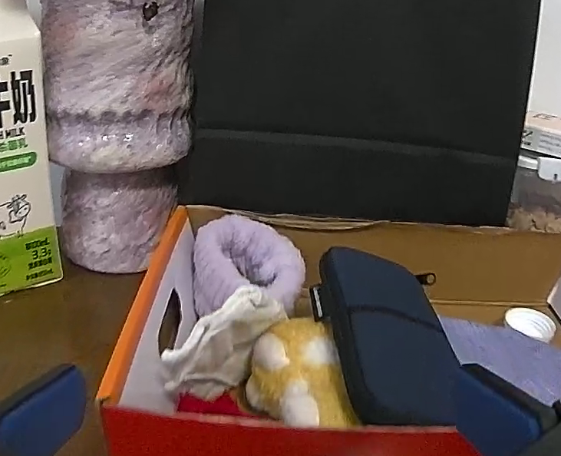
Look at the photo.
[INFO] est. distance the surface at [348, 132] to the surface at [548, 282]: 0.215 m.
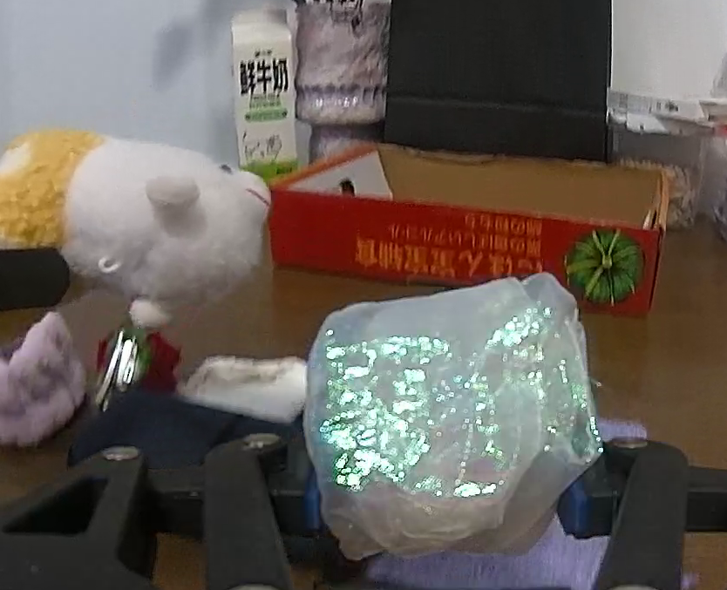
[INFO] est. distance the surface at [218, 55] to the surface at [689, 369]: 0.824 m.
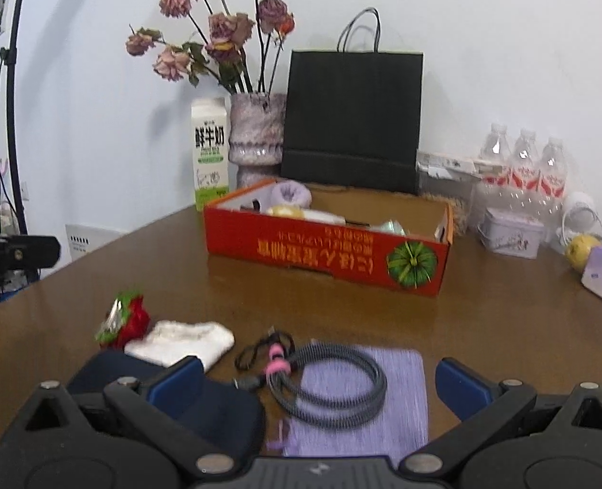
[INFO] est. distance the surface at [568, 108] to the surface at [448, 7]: 0.317 m.
